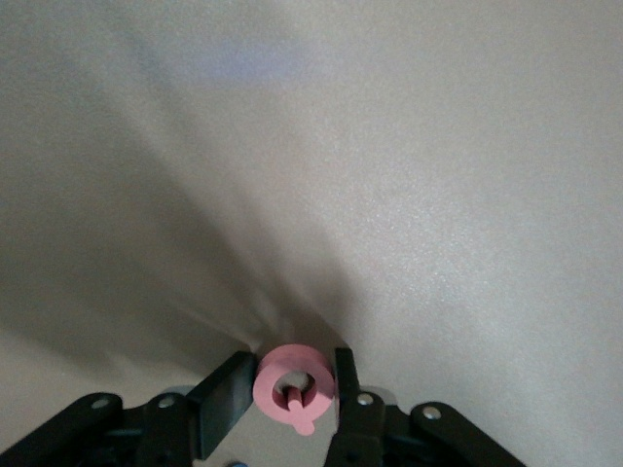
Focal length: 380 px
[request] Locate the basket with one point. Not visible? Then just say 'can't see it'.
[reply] can't see it
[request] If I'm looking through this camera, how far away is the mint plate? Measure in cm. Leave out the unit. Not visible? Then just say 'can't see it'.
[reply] can't see it
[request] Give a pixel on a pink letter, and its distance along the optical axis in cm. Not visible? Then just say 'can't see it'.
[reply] (x=295, y=388), 15.5 cm
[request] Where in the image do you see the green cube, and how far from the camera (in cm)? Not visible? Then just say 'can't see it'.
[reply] can't see it
